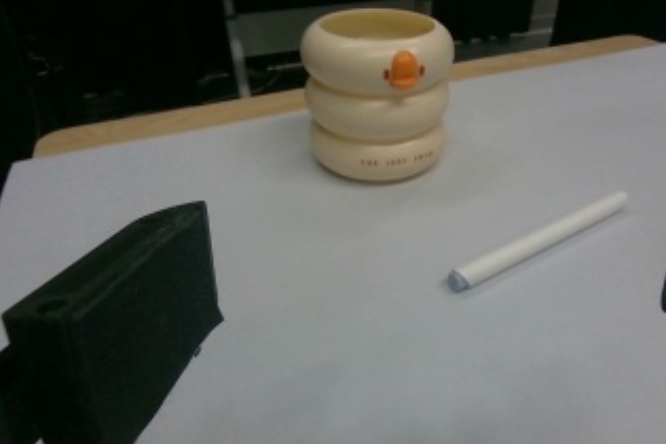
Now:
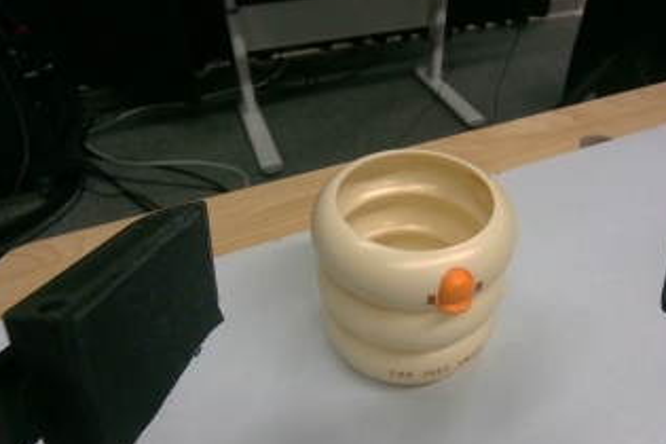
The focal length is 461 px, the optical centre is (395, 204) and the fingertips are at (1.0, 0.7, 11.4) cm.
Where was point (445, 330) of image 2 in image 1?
[400, 117]
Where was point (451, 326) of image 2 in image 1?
[405, 114]
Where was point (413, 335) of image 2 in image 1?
[374, 116]
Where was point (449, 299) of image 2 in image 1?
[399, 75]
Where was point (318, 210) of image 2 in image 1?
[303, 33]
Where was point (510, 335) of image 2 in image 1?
[460, 160]
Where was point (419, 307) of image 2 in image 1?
[378, 89]
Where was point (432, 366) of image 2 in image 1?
[393, 156]
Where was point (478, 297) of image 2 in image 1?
[425, 90]
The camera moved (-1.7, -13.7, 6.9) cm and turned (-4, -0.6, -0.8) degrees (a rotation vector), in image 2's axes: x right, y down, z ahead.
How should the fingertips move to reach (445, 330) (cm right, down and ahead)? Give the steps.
In image 1: (400, 117)
Lens distortion: small
Without the rotation = (400, 117) rotated by (4, 0.6, 0.8) degrees = (406, 83)
Parallax in y = 83 - 330 = -247 px
Pixels from centre = 83 - 204 = -121 px
Depth = (focal length * move down - pixels from centre * move ahead) / parallax = (461 * (-13.7) - (-121) * 6.9) / (-247) = (-6315.7 - (-834.9)) / (-247) = -5480.8 / (-247) = 22.2 cm
Right of the camera = (x - centre x) * depth / focal length = (445 - 395) * 22.2 / 461 = 2.4 cm
Down from the camera = (y - centre y) * depth / focal length = (330 - 204) * 22.2 / 461 = 6.1 cm
From the fingertips = (right, down, depth) - fingertips = (2.4, 6.1, 22.2) - (1.0, 0.7, 11.4) = (1.4, 5.4, 10.8) cm
Between the fingers? no
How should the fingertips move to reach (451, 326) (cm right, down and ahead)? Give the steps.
In image 1: (405, 114)
Lens distortion: small
Without the rotation = (405, 114) rotated by (4, 0.6, 0.8) degrees = (412, 80)
Parallax in y = 80 - 326 = -246 px
Pixels from centre = 80 - 204 = -124 px
Depth = (focal length * move down - pixels from centre * move ahead) / parallax = (461 * (-13.7) - (-124) * 6.9) / (-246) = (-6315.7 - (-855.6)) / (-246) = -5460.1 / (-246) = 22.2 cm
Right of the camera = (x - centre x) * depth / focal length = (451 - 395) * 22.2 / 461 = 2.7 cm
Down from the camera = (y - centre y) * depth / focal length = (326 - 204) * 22.2 / 461 = 5.9 cm
From the fingertips = (right, down, depth) - fingertips = (2.7, 5.9, 22.2) - (1.0, 0.7, 11.4) = (1.7, 5.2, 10.8) cm
Between the fingers? no
